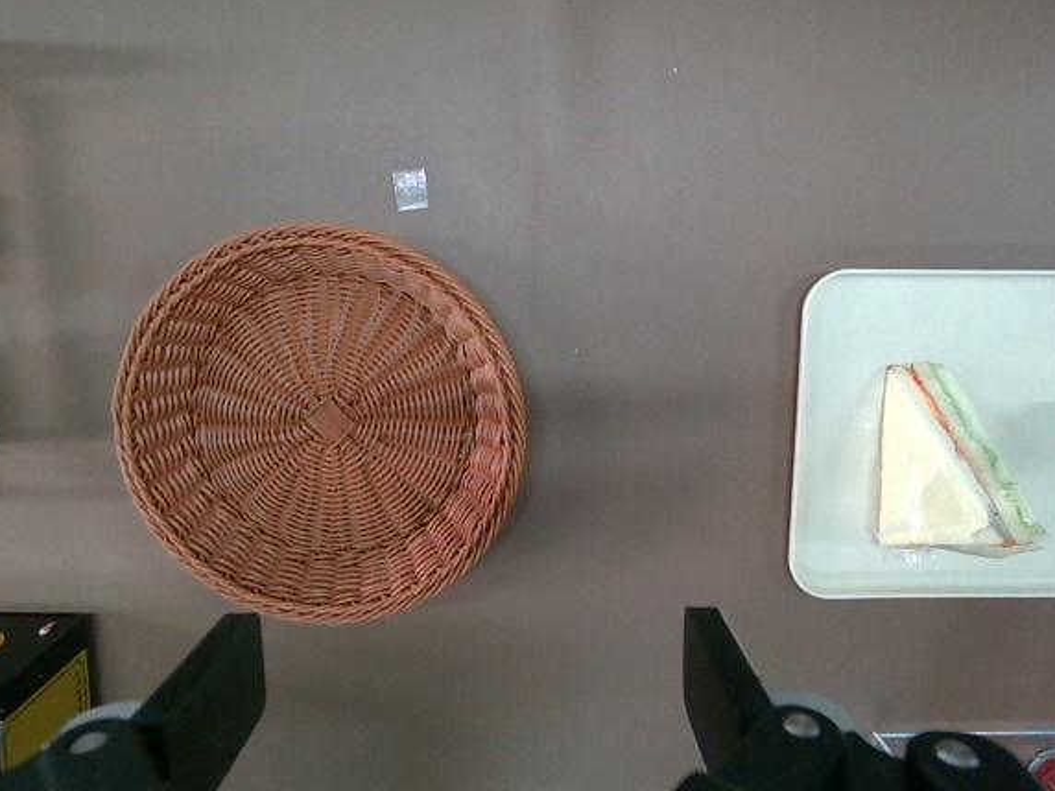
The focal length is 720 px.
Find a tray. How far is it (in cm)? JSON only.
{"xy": [1019, 334], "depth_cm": 55.5}
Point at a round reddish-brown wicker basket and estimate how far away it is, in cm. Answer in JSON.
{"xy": [321, 404], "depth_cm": 55.0}
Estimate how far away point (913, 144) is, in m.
0.539
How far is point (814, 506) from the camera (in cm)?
57.3
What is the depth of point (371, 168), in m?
0.541
